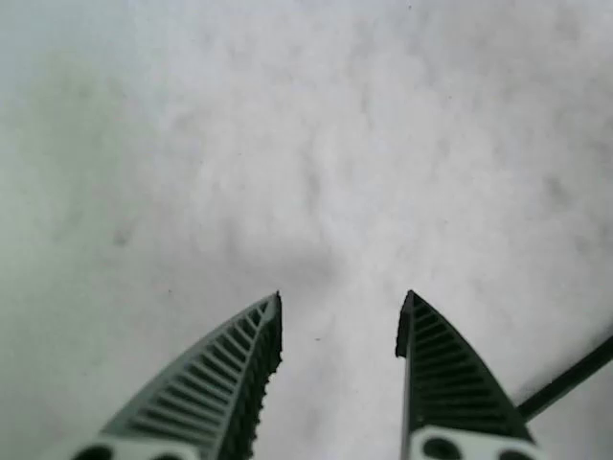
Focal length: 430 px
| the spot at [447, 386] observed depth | 9.0 cm. |
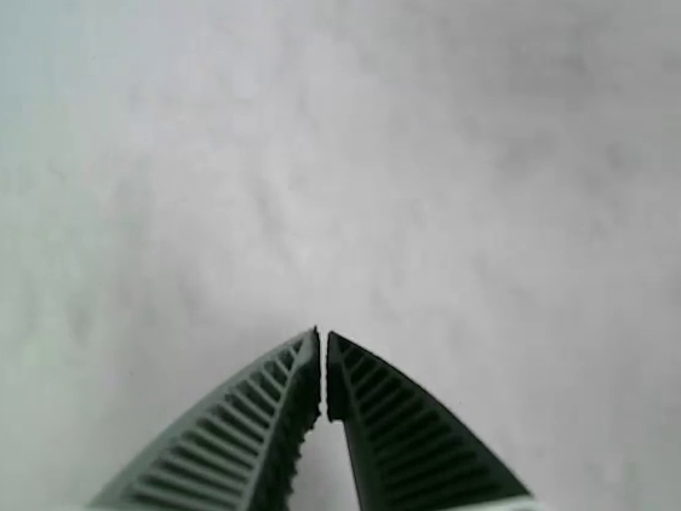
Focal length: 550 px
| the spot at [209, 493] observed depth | 8.0 cm. |
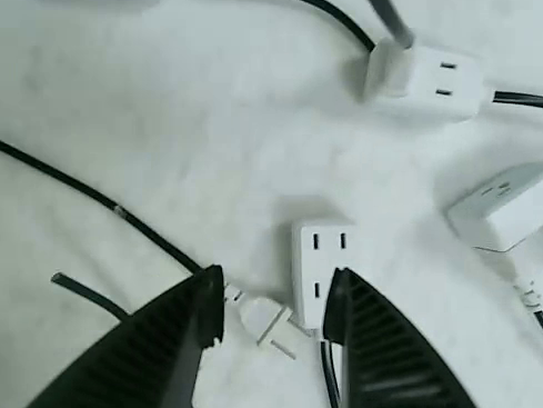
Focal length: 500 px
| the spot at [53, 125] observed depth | 24.2 cm. |
